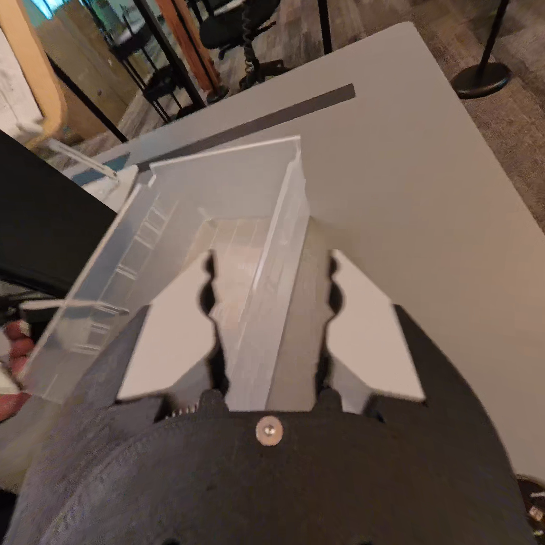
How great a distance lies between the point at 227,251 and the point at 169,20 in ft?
9.193

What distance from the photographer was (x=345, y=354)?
0.071m

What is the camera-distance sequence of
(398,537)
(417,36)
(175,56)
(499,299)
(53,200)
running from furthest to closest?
(175,56), (417,36), (53,200), (499,299), (398,537)

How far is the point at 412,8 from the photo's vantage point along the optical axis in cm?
172.3

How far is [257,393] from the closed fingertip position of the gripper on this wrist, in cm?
12.9

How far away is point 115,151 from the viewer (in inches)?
26.54

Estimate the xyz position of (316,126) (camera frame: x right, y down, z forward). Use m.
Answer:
(0.074, -0.244, 0.382)

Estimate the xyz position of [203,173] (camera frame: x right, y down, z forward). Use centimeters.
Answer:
(-8.6, -12.4, 28.6)

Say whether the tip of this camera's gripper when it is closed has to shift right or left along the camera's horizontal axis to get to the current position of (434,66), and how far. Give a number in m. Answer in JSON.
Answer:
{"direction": "right", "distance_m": 0.243}

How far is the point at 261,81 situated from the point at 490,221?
2057 millimetres

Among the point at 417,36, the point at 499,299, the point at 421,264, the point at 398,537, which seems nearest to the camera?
the point at 398,537

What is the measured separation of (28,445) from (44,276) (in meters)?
0.222

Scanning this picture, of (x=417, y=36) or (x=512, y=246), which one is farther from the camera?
(x=417, y=36)

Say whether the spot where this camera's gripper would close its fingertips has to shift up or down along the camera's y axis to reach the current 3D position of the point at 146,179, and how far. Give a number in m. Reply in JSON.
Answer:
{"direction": "up", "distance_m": 0.197}

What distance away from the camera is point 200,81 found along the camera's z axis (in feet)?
7.519

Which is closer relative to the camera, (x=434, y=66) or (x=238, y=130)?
(x=434, y=66)

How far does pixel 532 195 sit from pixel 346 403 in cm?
126.8

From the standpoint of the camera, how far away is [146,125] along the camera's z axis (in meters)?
2.614

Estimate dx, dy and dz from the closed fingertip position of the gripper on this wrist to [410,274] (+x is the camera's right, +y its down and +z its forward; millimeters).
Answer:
(134, 17, 71)

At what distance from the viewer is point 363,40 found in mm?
454

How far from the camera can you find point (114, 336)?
264 mm

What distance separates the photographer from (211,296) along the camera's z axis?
0.105 metres

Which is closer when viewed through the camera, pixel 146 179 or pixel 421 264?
pixel 421 264

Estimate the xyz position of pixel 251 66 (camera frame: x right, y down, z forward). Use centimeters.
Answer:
(-15.0, -148.3, 164.9)

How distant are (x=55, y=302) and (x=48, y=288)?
67 millimetres

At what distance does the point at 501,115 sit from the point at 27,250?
1699 millimetres

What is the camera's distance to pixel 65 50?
247.1 centimetres
